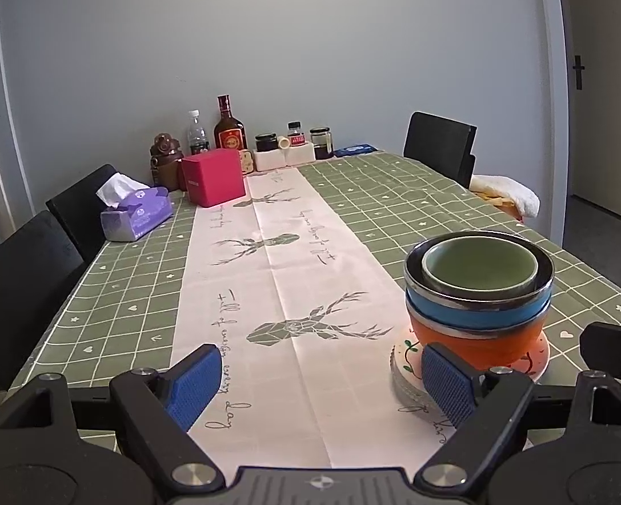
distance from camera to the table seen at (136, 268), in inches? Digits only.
29
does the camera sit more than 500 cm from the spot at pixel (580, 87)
no
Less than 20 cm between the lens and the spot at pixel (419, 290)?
no
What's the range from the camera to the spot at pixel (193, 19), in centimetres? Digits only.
120
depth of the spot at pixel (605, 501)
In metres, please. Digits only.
0.04
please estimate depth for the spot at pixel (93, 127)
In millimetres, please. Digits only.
1270
